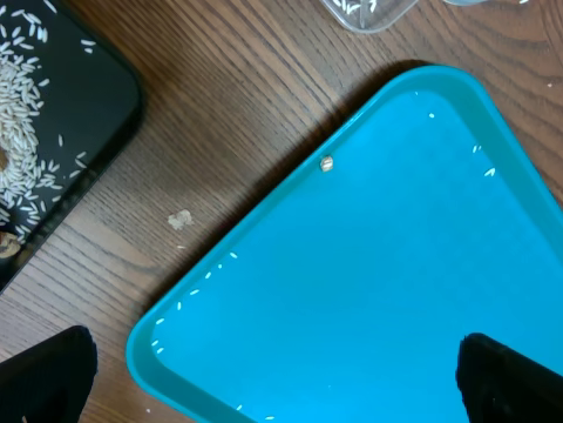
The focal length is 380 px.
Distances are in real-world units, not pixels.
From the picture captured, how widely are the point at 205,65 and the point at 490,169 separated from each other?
204mm

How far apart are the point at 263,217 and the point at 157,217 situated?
0.222ft

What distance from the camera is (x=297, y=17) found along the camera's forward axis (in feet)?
0.703

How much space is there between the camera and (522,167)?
0.255 metres

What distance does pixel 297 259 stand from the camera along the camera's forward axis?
0.268 metres

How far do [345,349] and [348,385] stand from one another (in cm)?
4.0

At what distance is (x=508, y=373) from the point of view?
0.076 meters

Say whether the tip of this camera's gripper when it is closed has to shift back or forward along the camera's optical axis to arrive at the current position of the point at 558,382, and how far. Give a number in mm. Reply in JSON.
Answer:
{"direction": "back", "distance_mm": 27}

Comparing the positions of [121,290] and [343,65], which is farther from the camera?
[121,290]

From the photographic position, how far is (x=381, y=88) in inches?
8.79

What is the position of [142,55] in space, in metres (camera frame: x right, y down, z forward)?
(-0.076, -0.085, 0.208)

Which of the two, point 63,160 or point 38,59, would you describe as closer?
point 38,59

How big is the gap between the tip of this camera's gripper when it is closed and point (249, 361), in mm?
217

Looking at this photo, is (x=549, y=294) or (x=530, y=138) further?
(x=549, y=294)

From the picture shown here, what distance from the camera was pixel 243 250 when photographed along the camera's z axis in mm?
258

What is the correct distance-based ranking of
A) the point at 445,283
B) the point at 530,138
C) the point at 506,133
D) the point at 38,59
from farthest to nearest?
the point at 445,283, the point at 530,138, the point at 506,133, the point at 38,59

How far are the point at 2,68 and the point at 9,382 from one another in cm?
19.1

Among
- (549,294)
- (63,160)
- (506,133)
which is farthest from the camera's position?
(549,294)

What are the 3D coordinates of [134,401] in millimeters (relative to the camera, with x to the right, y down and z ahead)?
(-115, 147, 293)

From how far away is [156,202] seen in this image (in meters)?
0.239

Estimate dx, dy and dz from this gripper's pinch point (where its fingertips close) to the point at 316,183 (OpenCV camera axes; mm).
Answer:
(24, -52, 154)

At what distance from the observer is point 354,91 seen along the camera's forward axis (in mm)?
235

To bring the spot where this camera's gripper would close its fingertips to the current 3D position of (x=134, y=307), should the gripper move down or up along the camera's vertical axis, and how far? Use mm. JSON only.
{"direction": "down", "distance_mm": 32}

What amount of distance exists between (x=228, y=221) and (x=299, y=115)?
0.269 feet

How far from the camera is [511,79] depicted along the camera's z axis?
0.818ft

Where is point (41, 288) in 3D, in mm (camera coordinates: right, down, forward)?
(-158, 51, 247)

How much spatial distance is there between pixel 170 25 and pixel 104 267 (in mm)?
155
